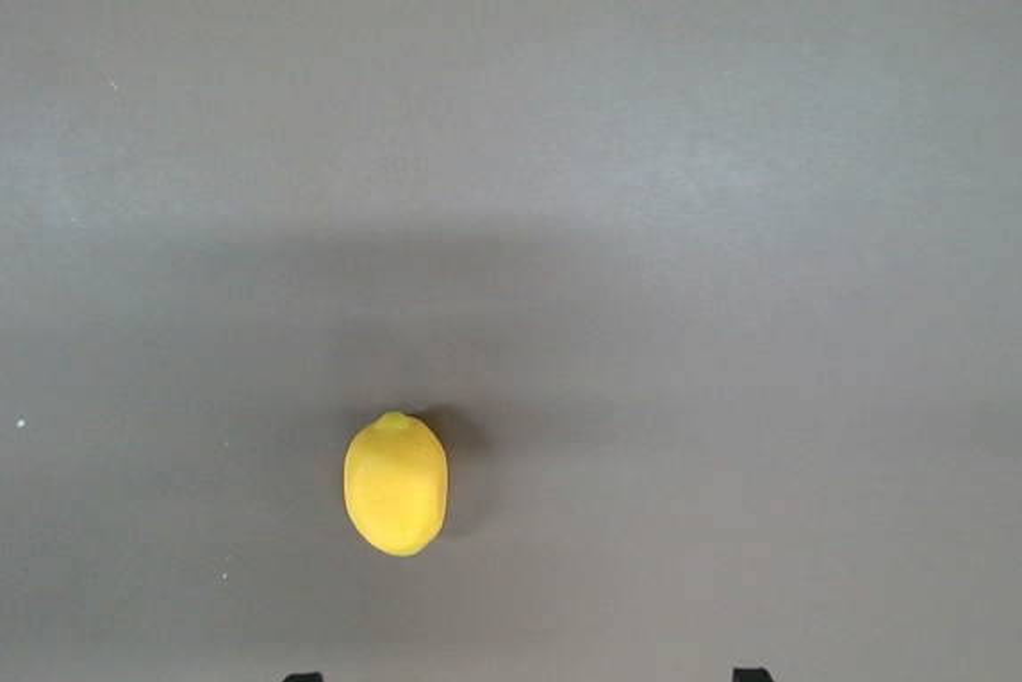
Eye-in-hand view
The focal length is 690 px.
> What's the actual width across the lemon @ (395, 459)? Use inches.
2.3
> Estimate the camera's range to the lemon @ (395, 459). Use inches.
15.7
> Along whichever side is longest, how long is the lemon @ (395, 459)? Use inches.
3.3
